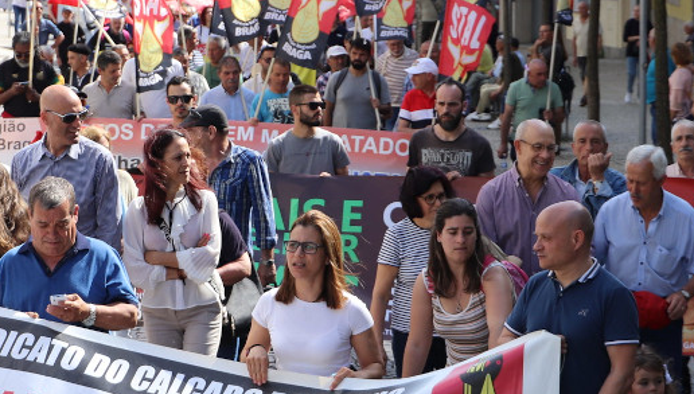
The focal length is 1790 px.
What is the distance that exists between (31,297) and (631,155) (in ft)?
9.84

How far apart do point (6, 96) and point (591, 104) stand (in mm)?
9053

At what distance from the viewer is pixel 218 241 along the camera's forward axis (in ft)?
26.7

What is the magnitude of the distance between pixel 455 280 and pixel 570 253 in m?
0.99

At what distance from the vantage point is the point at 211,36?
20021 millimetres

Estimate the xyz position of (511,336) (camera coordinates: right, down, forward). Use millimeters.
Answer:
(580, 493, 6301)

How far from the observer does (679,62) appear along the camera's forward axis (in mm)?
18408

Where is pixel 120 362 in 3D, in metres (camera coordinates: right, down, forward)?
(-0.84, 0.61, 6.56)

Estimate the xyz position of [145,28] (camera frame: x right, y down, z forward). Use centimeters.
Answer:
(-171, -143, 1515)

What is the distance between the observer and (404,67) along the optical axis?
17317 millimetres

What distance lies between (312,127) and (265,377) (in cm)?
485

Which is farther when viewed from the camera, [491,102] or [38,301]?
[491,102]

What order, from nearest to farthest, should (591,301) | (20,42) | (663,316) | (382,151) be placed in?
1. (591,301)
2. (663,316)
3. (382,151)
4. (20,42)

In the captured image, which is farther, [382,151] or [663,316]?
[382,151]

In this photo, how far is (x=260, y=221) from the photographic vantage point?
9.41m

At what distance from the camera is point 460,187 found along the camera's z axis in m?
10.2

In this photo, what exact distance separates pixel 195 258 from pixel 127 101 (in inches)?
289

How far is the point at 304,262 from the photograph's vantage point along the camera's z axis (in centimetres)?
683

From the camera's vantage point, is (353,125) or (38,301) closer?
(38,301)

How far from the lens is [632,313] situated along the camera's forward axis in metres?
6.10

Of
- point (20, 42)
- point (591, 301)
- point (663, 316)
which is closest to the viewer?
point (591, 301)

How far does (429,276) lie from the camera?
7078mm

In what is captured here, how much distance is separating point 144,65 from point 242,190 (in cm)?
571
